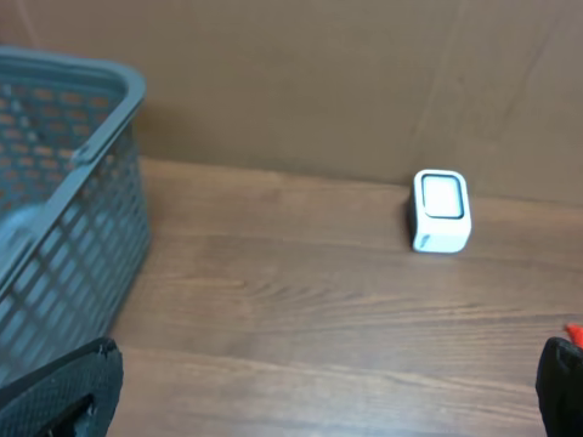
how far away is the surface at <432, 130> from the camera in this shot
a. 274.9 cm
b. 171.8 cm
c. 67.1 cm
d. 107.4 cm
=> c.
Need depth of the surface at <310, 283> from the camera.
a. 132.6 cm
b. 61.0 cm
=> b.
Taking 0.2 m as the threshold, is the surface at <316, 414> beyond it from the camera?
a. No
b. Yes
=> b.
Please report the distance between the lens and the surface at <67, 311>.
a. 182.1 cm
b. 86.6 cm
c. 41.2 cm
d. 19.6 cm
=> c.
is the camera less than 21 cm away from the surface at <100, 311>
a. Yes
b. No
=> b.
